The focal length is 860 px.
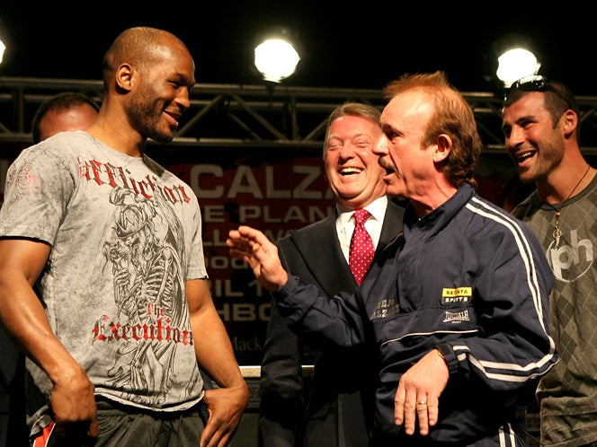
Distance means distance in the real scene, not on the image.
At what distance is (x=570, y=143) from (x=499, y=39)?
9.17 feet

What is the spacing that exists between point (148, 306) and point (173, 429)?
1.16ft

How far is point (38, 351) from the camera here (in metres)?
2.11

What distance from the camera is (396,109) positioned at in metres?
2.64

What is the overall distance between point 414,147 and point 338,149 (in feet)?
2.86

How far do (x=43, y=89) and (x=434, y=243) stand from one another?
461 centimetres

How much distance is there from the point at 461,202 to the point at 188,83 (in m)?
0.93

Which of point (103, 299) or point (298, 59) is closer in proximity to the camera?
point (103, 299)

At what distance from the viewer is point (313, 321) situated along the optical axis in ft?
8.59

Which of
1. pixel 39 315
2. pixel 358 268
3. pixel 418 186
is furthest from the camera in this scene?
pixel 358 268

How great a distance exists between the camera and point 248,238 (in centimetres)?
262

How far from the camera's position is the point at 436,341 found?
228cm

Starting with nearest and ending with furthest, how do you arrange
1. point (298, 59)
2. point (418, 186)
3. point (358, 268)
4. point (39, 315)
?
point (39, 315)
point (418, 186)
point (358, 268)
point (298, 59)

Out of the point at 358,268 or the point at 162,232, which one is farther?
the point at 358,268

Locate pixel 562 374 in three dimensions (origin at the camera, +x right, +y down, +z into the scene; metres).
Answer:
(0.98, 0.56, 3.18)

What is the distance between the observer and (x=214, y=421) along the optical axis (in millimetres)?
2573

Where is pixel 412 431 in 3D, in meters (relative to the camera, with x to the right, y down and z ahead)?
(0.28, 0.51, 2.12)

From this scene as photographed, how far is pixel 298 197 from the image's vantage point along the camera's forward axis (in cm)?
631

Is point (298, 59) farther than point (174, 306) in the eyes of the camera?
Yes

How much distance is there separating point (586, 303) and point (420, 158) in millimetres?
1073

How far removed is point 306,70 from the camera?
8062 millimetres

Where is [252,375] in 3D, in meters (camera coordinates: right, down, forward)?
(-0.23, 0.77, 4.32)

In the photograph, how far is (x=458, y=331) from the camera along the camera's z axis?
7.46ft
